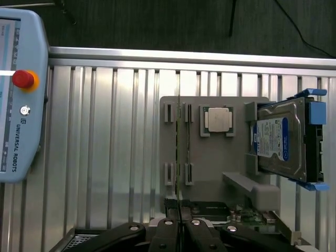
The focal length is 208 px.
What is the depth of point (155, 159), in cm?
38.8
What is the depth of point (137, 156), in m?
0.387
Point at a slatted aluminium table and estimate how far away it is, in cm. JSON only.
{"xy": [105, 157], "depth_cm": 38.4}
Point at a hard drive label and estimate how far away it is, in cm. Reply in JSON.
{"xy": [271, 138], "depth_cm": 30.9}
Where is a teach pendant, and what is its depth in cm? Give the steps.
Pixel: (23, 94)
Edge pixels: (23, 10), (23, 178)
Size in pixels = 178 - 10 = 168 px
True size ≈ 28.7 cm
Depth = focal length · true size / size in pixels = 208 · 28.7 / 168 = 35.5 cm
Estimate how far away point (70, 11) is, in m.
1.240
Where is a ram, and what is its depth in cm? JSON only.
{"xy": [188, 142], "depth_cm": 37.8}
